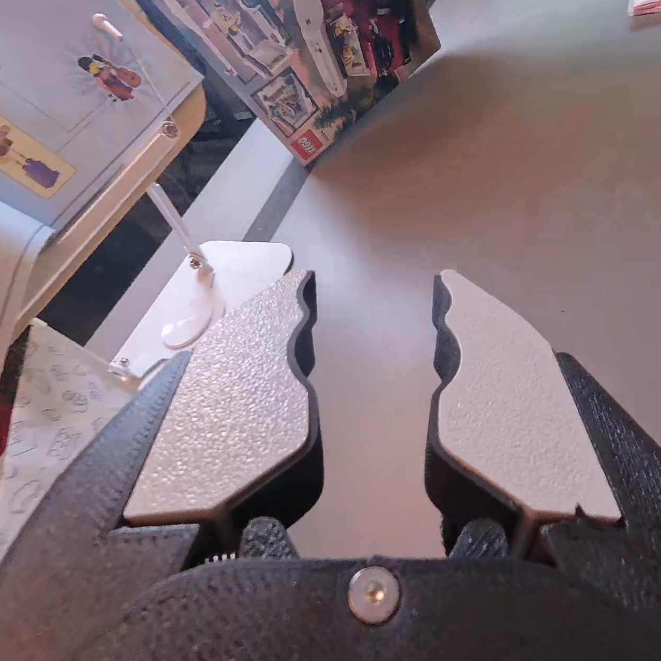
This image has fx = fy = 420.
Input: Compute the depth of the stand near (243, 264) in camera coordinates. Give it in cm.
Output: 48.1 centimetres
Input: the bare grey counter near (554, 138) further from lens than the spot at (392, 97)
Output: No
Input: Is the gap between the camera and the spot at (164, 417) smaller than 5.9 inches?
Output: Yes
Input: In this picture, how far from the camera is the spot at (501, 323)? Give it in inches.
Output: 3.9 inches
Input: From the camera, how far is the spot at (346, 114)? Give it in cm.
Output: 50.7 centimetres
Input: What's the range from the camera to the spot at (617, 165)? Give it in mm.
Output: 320 millimetres
